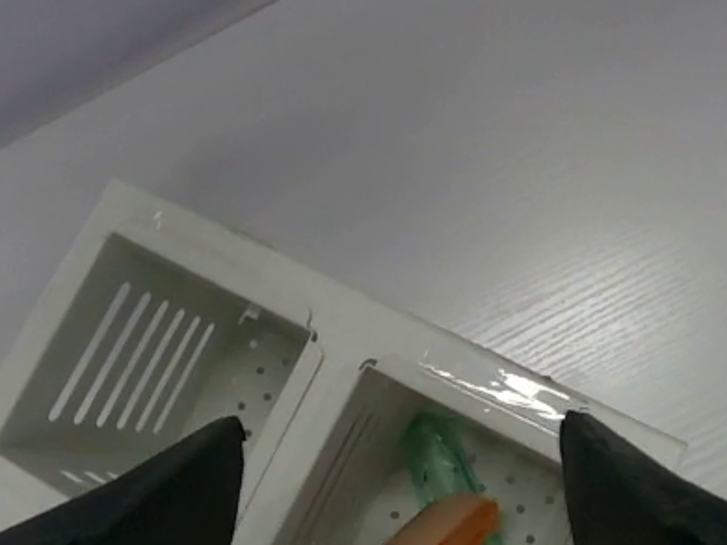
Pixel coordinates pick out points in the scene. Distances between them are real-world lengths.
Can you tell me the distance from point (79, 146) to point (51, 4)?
0.247 feet

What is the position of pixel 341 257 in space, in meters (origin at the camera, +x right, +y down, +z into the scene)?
(-0.010, -0.007, 0.360)

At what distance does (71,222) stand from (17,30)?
0.10 m

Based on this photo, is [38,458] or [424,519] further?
[424,519]

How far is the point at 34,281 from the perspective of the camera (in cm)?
40.0

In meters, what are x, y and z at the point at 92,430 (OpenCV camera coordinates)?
(-0.095, 0.056, 0.262)

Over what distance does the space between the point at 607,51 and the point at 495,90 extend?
5.7 centimetres

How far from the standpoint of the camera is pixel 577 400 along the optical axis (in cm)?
19.1

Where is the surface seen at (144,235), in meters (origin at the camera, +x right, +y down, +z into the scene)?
(-0.067, -0.011, 0.234)

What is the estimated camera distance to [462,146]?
362 millimetres

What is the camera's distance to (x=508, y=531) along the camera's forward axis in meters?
0.29

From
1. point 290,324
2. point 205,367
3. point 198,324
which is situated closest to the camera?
point 290,324

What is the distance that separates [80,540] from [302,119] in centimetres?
32.2

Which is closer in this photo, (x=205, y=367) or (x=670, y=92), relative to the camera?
(x=205, y=367)

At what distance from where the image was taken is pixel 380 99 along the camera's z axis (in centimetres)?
38.1

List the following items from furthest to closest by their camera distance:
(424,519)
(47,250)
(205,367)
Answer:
(47,250)
(205,367)
(424,519)

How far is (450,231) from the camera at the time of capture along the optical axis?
1.149 feet

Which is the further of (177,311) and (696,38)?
(696,38)

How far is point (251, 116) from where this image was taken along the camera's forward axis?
0.40m

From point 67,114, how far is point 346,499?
288 millimetres

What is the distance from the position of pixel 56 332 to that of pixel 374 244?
0.16 m

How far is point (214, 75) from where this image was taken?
0.41 metres

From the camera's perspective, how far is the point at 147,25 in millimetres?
408
